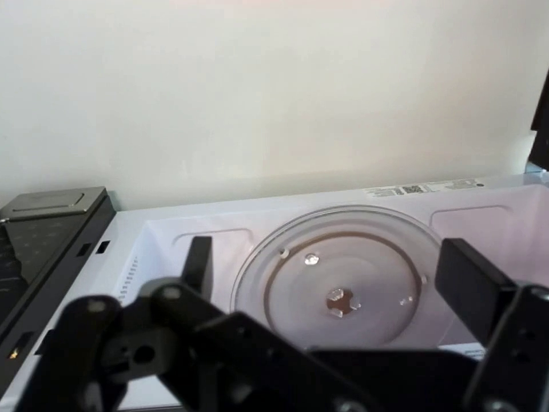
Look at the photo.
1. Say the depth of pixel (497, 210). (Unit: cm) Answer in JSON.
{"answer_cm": 48.7}
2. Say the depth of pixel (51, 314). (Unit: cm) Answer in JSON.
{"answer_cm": 30.9}
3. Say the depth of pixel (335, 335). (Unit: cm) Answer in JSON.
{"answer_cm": 53.1}
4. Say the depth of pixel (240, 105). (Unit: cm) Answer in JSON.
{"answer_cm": 45.5}
